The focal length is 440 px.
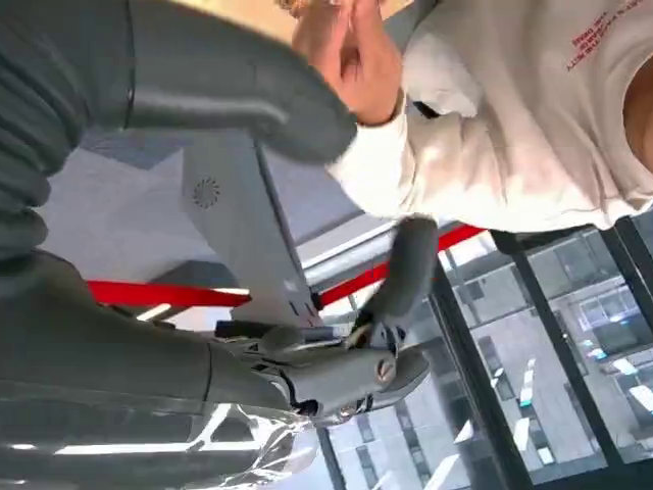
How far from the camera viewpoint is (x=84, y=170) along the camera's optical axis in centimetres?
196.7

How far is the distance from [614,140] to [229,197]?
40.27 inches

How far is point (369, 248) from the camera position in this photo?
157.10 inches

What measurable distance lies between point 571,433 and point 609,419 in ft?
0.855

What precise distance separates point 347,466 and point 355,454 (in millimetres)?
117

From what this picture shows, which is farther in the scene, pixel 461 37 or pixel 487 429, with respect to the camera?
pixel 487 429

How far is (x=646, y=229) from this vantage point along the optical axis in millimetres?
2827

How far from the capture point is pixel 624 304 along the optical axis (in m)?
2.874

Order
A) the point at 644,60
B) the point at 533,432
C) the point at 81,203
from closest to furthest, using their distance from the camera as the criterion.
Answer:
the point at 644,60
the point at 81,203
the point at 533,432

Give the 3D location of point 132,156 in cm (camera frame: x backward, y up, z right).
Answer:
(-198.4, 38.8, -85.1)

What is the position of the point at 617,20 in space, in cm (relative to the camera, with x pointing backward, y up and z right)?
(-55.8, 29.6, 38.4)

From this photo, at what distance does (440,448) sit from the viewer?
3.316m

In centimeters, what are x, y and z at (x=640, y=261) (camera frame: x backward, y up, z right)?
(-275.0, -11.0, 204.9)

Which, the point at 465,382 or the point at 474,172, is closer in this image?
the point at 474,172

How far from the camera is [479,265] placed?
341.2 centimetres

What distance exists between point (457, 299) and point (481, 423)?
0.930m

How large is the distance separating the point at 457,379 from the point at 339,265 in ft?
4.773

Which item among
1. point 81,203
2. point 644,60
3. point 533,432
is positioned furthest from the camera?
point 533,432

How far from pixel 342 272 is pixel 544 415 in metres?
2.029

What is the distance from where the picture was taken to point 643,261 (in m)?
2.744

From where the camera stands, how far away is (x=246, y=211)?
4.310 ft

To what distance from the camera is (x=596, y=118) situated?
56.3cm

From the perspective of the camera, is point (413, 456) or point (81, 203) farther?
point (413, 456)
